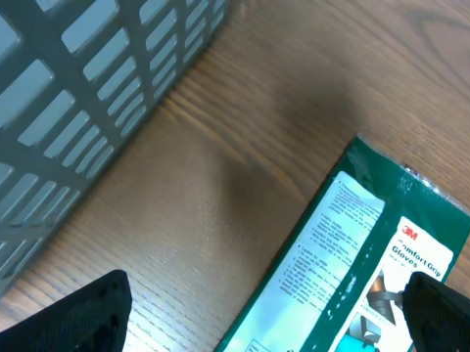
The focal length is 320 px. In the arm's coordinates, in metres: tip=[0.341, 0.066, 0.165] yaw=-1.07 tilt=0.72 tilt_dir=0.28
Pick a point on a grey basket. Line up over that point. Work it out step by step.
Grey basket: at (69, 65)
Where the gripper would land: (222, 268)
Error right in the image ≈ -0.072 m
Error up in the image ≈ 0.079 m
Image right, in the arm's axes = (cos(yaw), sin(yaw)) = (cos(-1.07), sin(-1.07)) = (0.480, -0.877)
Image up, in the arm's axes = (-sin(yaw), cos(yaw)) = (0.877, 0.480)
Move = error right × image right + error up × image up = -0.072 × (0.480, -0.877) + 0.079 × (0.877, 0.480) = (0.035, 0.101) m
New position = tip + move = (0.341, 0.066) + (0.035, 0.101) = (0.376, 0.167) m
Distance to move = √(0.035² + 0.101²) = 0.107 m
Already lined up (within 0.02 m)? 0.107 ≥ 0.02, so no
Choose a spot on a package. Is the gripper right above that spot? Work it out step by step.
Package: at (382, 229)
Where the gripper would land: (222, 268)
Error right in the image ≈ 0.136 m
Error up in the image ≈ 0.035 m
Image right, in the arm's axes = (cos(yaw), sin(yaw)) = (cos(-1.07), sin(-1.07)) = (0.480, -0.877)
Image up, in the arm's axes = (-sin(yaw), cos(yaw)) = (0.877, 0.480)
Move = error right × image right + error up × image up = 0.136 × (0.480, -0.877) + 0.035 × (0.877, 0.480) = (0.096, -0.102) m
New position = tip + move = (0.341, 0.066) + (0.096, -0.102) = (0.437, -0.036) m
Distance to move = √(0.096² + (-0.102)²) = 0.140 m
Lined up (within 0.02 m)? 0.140 ≥ 0.02, so no
